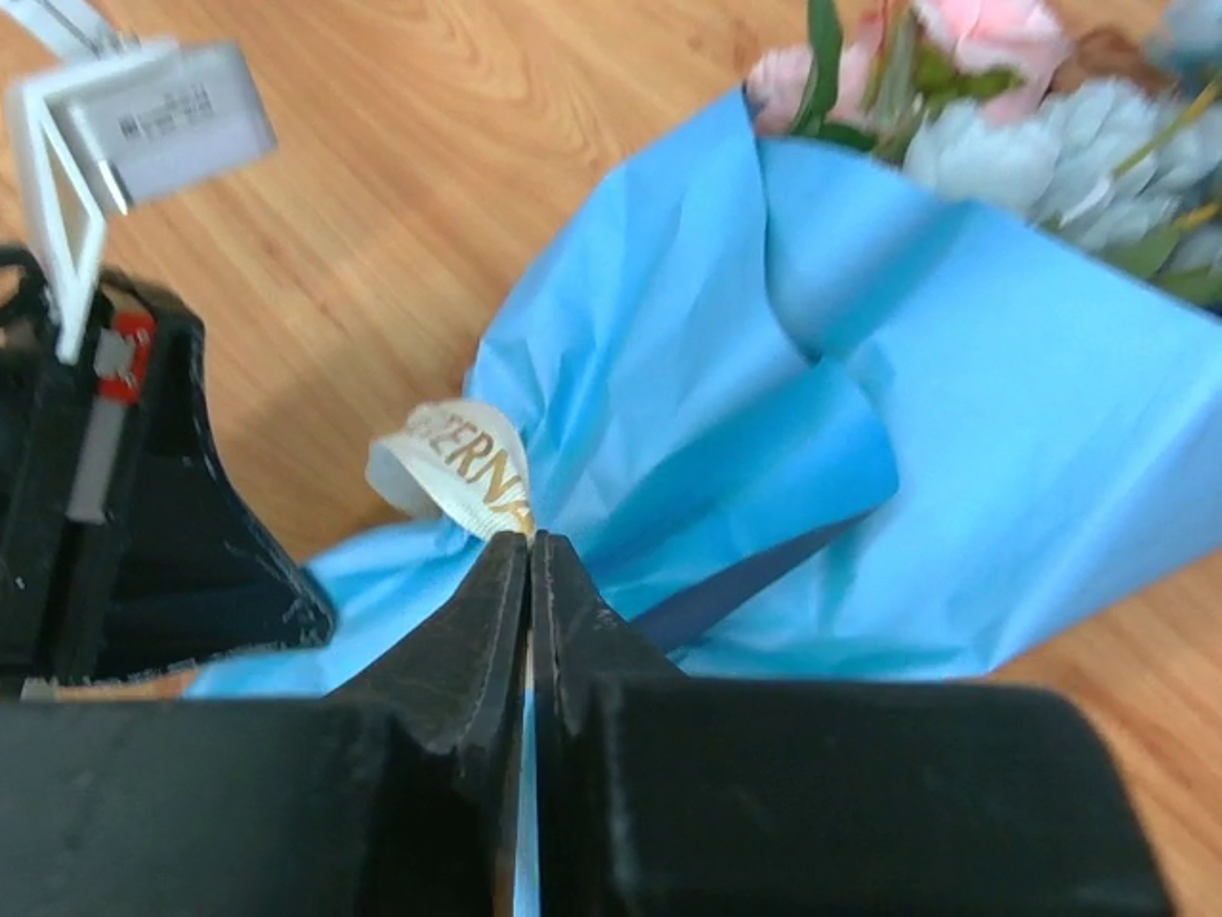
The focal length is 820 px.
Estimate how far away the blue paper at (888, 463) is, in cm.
22.2
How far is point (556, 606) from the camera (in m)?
0.104
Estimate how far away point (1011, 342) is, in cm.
20.3
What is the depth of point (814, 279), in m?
0.215
